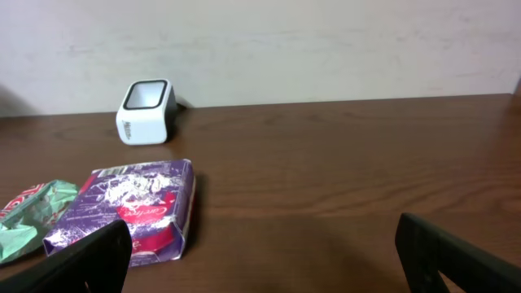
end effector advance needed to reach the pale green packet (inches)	5.8
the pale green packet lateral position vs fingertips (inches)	9.8 left
